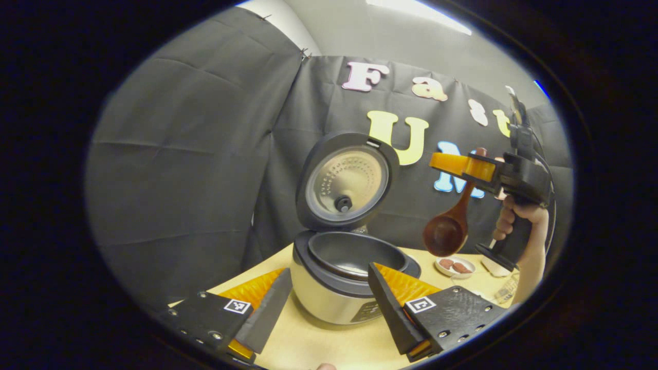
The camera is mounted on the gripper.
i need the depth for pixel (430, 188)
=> Looks like 782 mm.
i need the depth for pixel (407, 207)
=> Looks like 806 mm.
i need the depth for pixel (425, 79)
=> Looks like 750 mm.
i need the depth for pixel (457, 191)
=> Looks like 739 mm.
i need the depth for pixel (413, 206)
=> Looks like 800 mm.
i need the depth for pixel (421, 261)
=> Looks like 589 mm.
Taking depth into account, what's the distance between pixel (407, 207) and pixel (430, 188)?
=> About 178 mm, straight-line.
